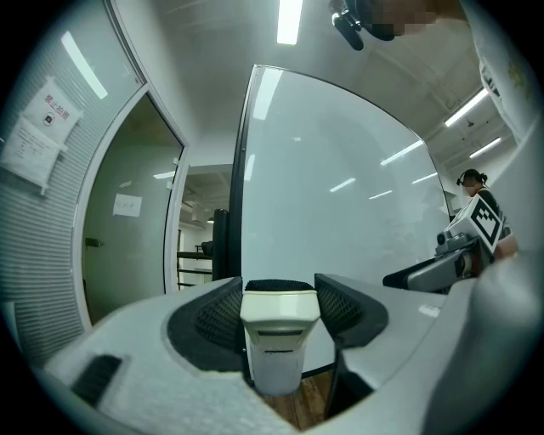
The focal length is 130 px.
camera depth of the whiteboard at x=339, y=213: 22.3 cm
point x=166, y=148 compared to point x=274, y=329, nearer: point x=274, y=329
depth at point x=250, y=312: 6.3 cm
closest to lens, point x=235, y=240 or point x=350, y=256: point x=235, y=240
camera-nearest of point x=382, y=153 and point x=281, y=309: point x=281, y=309
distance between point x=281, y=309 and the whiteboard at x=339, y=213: 20.6 cm
